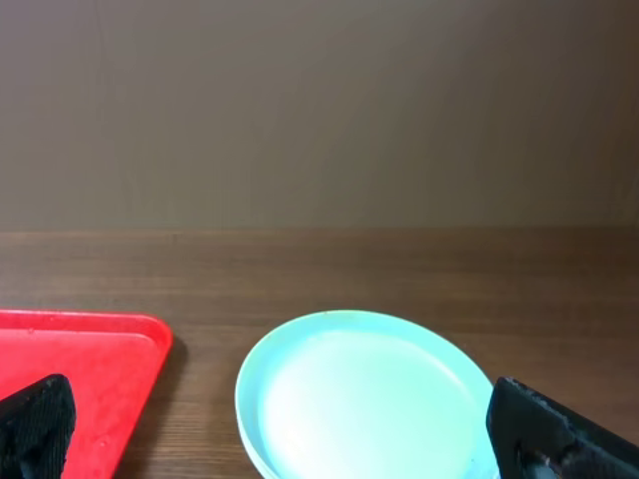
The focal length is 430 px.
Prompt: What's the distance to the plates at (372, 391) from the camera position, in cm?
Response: Approximately 33.1 cm

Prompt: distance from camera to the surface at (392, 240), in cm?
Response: Approximately 59.1 cm

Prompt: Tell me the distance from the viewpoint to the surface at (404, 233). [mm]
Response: Approximately 609 mm

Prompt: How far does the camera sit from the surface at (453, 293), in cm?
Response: Approximately 47.6 cm

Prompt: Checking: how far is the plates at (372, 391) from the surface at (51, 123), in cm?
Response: Approximately 51.8 cm

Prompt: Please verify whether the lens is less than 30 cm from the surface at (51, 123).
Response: No

